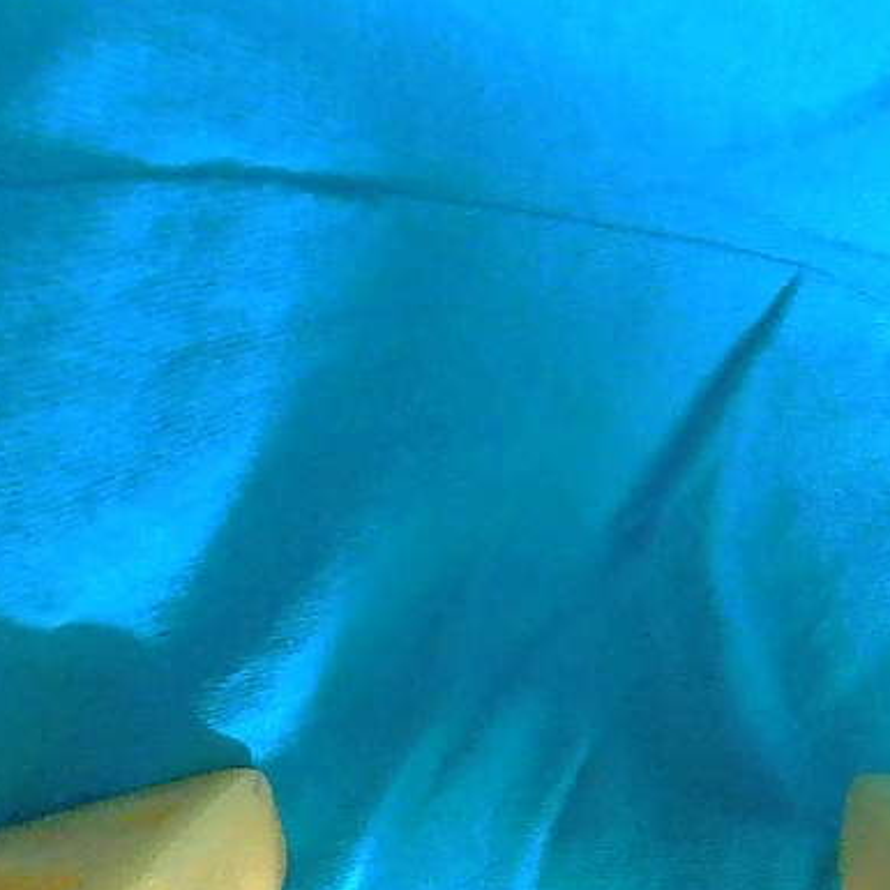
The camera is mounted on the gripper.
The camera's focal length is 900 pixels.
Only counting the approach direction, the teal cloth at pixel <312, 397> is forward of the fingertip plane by 1.3 cm.
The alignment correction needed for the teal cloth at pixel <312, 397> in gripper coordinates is 2.3 cm to the left and 4.1 cm up.
